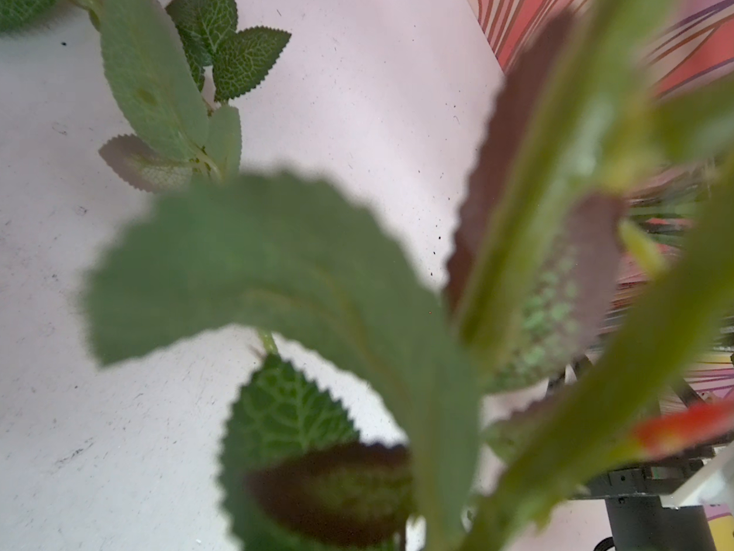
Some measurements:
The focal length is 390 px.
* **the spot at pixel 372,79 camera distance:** 11 inches
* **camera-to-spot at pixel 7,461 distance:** 6 inches
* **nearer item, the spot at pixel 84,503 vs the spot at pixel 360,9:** the spot at pixel 84,503
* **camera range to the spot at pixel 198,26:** 7 inches
